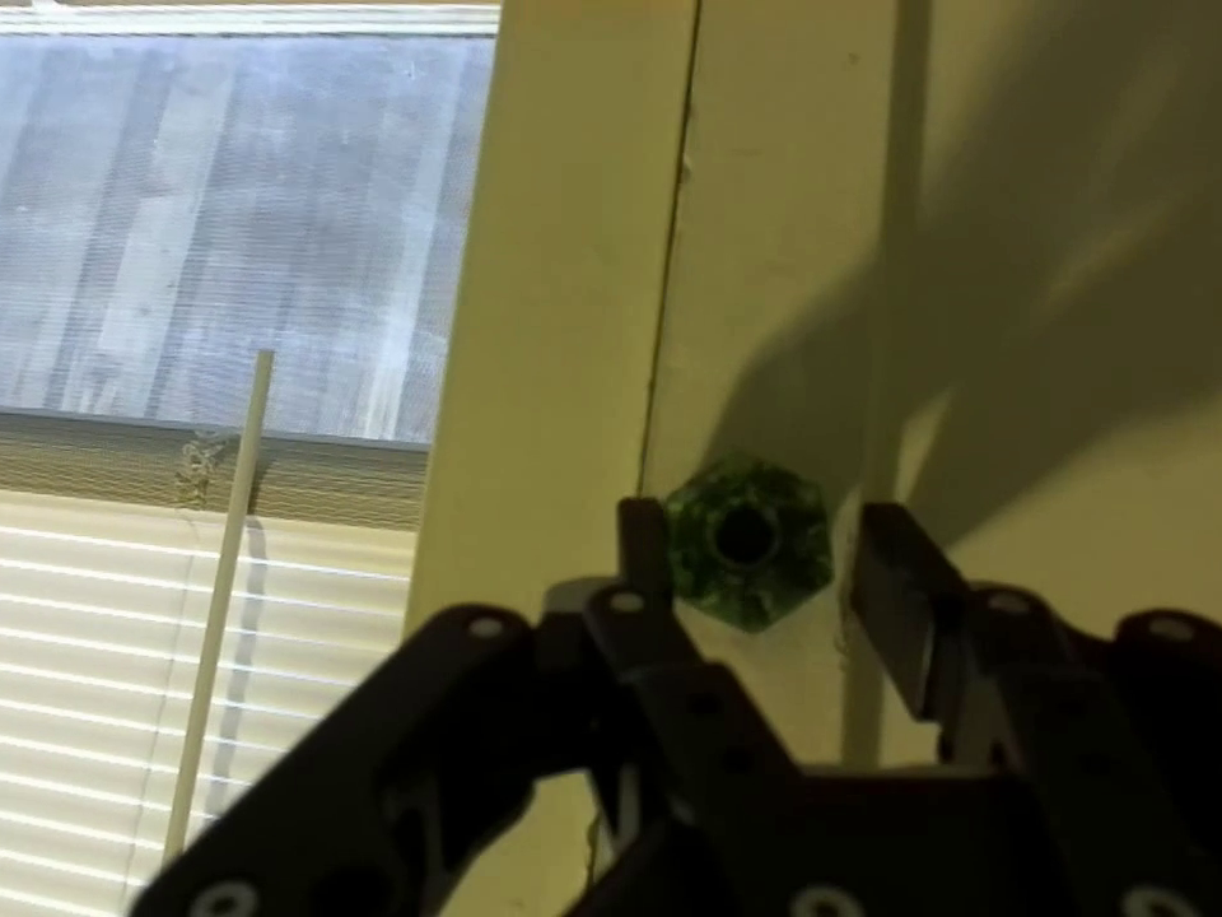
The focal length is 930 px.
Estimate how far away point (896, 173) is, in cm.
18.7
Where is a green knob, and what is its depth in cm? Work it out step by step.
Location: (749, 520)
Edges: (743, 454), (756, 631)
Size in the image = √((756 − 743)² + (631 − 454)²) = 177 px
Real size ≈ 2.9 cm
Depth = focal length × real size ÷ size in the image = 930 × 2.9 ÷ 177 = 15.2 cm
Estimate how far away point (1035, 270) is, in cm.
18.0
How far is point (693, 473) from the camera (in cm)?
18.4
